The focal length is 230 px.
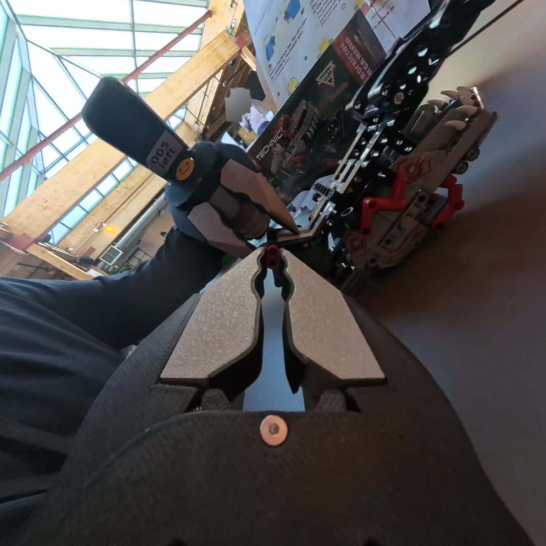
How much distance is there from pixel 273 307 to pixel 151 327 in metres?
0.246

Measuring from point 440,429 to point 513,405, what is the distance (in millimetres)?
65

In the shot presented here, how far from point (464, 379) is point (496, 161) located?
0.526 ft

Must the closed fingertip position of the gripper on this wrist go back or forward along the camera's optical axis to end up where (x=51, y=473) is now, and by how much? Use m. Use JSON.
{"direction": "forward", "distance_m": 0.046}

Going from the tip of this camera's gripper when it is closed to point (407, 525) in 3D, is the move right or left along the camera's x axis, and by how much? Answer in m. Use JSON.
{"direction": "right", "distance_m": 0.023}

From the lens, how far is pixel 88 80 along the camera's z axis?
16.126 feet

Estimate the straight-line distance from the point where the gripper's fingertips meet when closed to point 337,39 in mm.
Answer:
277

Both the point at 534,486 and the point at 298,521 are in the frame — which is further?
the point at 534,486

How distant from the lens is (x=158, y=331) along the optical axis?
3.10 inches

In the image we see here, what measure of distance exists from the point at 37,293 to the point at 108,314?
3.58 inches

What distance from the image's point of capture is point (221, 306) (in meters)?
0.089

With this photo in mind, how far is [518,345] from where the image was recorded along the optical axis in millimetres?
97

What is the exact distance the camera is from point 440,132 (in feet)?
0.422

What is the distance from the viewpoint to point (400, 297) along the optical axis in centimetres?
15.6

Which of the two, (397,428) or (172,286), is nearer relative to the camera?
(397,428)

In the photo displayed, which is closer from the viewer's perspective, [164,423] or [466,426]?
[164,423]

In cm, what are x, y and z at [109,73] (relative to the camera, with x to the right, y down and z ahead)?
(-354.0, -431.5, 495.5)

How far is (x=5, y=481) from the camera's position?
0.177 meters

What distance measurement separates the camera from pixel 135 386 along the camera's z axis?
6.2cm

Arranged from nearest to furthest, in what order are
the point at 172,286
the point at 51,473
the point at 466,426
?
the point at 466,426, the point at 51,473, the point at 172,286

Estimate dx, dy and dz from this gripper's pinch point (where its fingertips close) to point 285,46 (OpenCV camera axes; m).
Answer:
(0.024, -0.421, 0.287)

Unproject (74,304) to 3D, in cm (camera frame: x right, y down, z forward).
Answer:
(-30.5, 4.9, 35.1)

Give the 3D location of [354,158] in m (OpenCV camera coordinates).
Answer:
(0.054, -0.077, 0.153)

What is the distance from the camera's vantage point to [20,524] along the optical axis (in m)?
0.163

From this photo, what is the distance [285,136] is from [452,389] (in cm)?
39.2

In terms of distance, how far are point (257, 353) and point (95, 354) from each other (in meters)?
0.338

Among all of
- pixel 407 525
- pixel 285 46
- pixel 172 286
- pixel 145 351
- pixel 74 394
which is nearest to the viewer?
pixel 407 525
